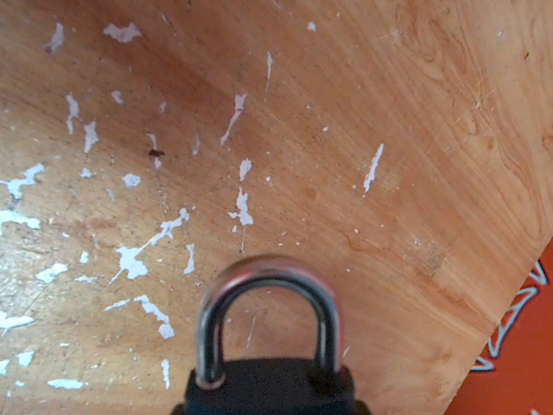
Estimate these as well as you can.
* **deeper of the spot at <266, 406> and the spot at <105, 160>:** The spot at <105, 160>.
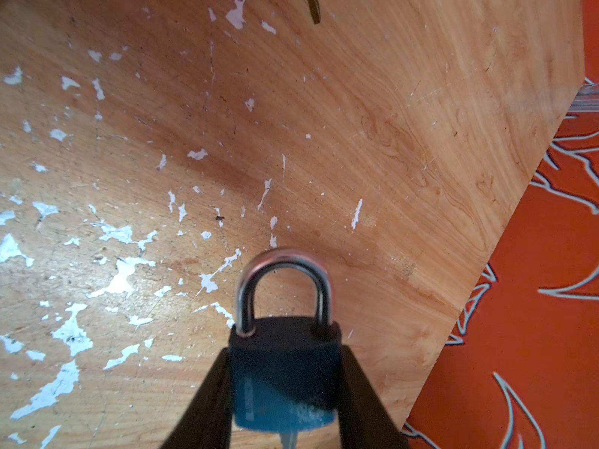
* **deeper of the blue padlock at <282, 381> and the paint-flecked wooden desk at <150, 155>:** The paint-flecked wooden desk.
